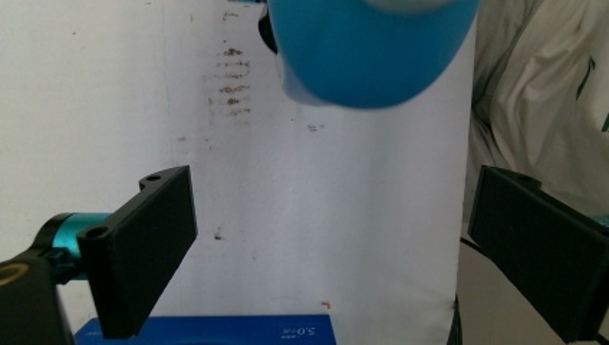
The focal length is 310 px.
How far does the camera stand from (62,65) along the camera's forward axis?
28.2 centimetres

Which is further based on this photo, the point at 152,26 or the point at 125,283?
the point at 152,26

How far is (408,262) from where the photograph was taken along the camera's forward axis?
13.22 inches

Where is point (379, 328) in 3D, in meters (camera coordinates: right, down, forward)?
(0.083, 0.172, 0.344)

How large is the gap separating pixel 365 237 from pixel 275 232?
0.10 m

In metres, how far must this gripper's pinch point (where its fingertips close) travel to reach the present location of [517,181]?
0.06

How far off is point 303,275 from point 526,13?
436mm

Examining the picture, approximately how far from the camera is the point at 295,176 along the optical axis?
0.31 meters

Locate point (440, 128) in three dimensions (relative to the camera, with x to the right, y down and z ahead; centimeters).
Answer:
(13.9, -4.5, 31.8)

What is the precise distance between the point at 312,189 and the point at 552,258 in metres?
0.25

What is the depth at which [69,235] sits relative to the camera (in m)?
0.07

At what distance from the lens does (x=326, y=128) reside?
30.9 cm

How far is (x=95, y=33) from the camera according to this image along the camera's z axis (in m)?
0.28

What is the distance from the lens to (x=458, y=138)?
0.32 m

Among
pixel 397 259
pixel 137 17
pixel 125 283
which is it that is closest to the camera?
pixel 125 283

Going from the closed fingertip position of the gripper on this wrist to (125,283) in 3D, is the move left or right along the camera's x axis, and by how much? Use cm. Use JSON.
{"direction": "left", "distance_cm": 4.8}

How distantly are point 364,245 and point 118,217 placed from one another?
11.31 inches

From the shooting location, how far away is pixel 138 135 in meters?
0.29

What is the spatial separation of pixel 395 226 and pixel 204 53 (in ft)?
0.84

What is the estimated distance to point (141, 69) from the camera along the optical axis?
0.29 metres

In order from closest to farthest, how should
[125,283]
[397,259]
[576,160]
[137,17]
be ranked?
[125,283] → [137,17] → [397,259] → [576,160]

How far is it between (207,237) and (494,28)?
1.465 ft

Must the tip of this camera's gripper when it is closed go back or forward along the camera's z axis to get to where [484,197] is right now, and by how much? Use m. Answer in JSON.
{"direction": "back", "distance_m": 0.017}

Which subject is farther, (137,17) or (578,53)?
(578,53)

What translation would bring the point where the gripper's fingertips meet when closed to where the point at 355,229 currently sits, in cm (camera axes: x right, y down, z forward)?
(4.3, 5.2, 21.2)

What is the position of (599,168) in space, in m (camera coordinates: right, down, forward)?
(0.328, -0.004, 0.345)

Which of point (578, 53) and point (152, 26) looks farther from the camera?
point (578, 53)
